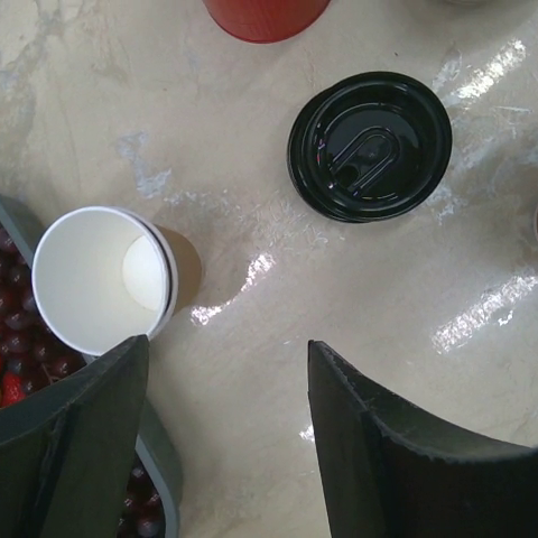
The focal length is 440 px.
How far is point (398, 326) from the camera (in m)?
0.321
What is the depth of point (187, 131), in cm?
34.5
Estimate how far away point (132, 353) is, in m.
0.122
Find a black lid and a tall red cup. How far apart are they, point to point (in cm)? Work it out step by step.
Black lid: pixel (371, 140), depth ≈ 27.6 cm
Tall red cup: pixel (257, 21), depth ≈ 29.6 cm
Offset across the image ≈ 11.3 cm
Depth offset = 29.6 - 27.6 = 2.0 cm
Straight-line distance = sqrt(offset across the image^2 + depth offset^2) = sqrt(11.3^2 + 2.0^2) = 11.5 cm
